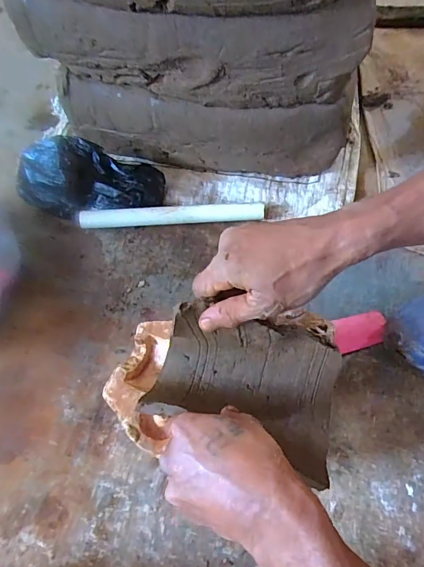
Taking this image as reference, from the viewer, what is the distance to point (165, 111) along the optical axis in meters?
0.54

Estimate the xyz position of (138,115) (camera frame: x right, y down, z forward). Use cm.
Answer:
(-9.9, -22.9, 55.1)

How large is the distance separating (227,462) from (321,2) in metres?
0.42

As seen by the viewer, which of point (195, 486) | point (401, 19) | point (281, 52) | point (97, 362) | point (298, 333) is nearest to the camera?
point (195, 486)

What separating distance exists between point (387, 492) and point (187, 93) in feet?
1.73

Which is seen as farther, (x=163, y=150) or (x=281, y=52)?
(x=163, y=150)

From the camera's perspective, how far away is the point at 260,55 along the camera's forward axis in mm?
443

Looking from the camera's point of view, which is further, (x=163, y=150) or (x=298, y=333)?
(x=163, y=150)

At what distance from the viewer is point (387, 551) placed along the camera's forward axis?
390 millimetres

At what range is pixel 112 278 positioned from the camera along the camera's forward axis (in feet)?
1.84

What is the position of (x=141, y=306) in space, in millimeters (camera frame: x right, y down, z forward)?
(-97, 32, 540)

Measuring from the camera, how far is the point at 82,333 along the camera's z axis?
524mm

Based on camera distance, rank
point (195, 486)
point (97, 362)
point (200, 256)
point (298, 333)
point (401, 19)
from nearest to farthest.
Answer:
1. point (195, 486)
2. point (298, 333)
3. point (97, 362)
4. point (200, 256)
5. point (401, 19)

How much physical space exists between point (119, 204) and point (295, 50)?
12.04 inches

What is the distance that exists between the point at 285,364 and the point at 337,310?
0.15m

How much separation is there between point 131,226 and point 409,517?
1.657 feet

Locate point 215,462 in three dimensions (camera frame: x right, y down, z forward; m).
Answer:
(0.002, 0.128, 0.277)

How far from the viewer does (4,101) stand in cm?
76.2

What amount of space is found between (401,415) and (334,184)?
0.35m

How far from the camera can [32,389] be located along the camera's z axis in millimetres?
491

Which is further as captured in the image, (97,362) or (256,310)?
(97,362)

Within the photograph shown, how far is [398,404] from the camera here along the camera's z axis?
46.0 cm

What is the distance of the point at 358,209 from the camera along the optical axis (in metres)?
0.30
